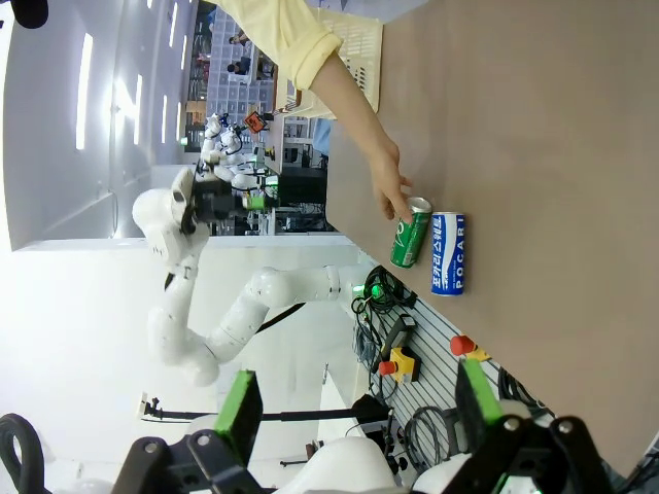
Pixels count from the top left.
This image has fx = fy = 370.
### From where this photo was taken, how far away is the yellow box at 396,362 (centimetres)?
It's about 95.3 centimetres away.

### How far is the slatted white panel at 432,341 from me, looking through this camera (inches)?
It's roughly 35.2 inches from the lens.

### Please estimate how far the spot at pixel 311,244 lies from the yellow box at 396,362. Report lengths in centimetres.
They're about 125.1 centimetres apart.

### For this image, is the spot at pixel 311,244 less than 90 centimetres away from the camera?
no

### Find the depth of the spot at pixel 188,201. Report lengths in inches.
About 28.6 inches from the camera.

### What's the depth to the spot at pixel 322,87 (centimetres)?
59.4 centimetres from the camera.

